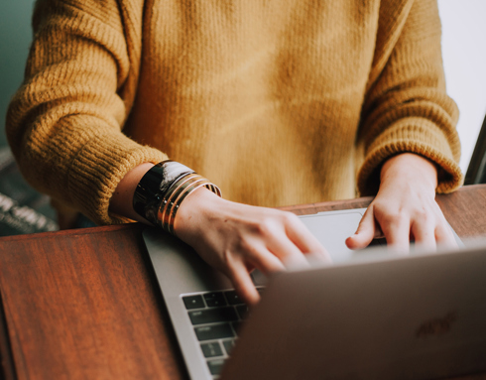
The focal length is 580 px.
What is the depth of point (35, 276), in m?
0.470
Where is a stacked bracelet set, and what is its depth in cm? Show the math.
Position in the image: (167, 191)
Endpoints: (137, 212), (195, 173)
Apparent span = √((195 − 137)² + (212 − 173)²) = 70 px
Real span ≈ 6.5 cm
Depth = focal length × real span ÷ apparent span = 580 × 6.5 ÷ 70 = 53.9 cm
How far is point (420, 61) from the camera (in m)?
0.770
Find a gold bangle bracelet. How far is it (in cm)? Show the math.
Position in the image: (180, 196)
Endpoints: (157, 221), (203, 177)
Apparent span = √((203 − 157)² + (221 − 177)²) = 64 px
Real span ≈ 5.9 cm
Depth = focal length × real span ÷ apparent span = 580 × 5.9 ÷ 64 = 53.5 cm
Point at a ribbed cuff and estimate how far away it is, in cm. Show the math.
Position in the image: (411, 143)
Endpoints: (365, 158), (457, 155)
Apparent span = √((457 − 365)² + (158 − 155)²) = 92 px
Real span ≈ 10.8 cm
Depth = focal length × real span ÷ apparent span = 580 × 10.8 ÷ 92 = 68.1 cm
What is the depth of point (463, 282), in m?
0.381
